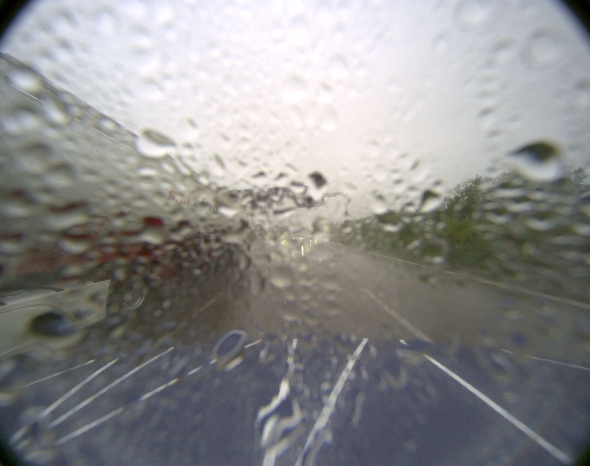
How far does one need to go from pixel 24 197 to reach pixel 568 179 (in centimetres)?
4334

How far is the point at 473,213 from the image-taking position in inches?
1629

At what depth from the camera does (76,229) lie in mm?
3096

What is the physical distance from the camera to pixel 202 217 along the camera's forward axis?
6.85 meters

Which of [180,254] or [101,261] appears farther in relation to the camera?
[180,254]

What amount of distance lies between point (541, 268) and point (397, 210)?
6961cm

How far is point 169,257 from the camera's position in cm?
506

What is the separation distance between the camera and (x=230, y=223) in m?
9.65

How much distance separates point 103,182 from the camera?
3.38 m

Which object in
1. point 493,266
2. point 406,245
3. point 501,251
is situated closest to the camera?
point 501,251

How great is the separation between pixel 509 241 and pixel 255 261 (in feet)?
37.9

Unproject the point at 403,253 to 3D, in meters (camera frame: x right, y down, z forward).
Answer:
(6.60, 1.12, 12.73)

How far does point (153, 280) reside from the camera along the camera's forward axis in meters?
5.04

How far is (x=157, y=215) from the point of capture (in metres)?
4.67

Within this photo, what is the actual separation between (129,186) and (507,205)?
44.9 meters

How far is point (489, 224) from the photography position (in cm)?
946

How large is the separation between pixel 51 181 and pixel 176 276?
3.39 meters

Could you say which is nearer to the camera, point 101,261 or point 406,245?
point 101,261

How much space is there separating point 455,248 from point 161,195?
37.4 ft

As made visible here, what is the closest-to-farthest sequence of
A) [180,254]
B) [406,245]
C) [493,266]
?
1. [180,254]
2. [493,266]
3. [406,245]

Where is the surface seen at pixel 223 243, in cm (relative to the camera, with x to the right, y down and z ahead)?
(-311, 33, 886)

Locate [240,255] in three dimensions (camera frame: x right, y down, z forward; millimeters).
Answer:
(-3114, 1124, 11530)

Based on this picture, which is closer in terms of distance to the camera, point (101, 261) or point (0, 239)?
point (0, 239)
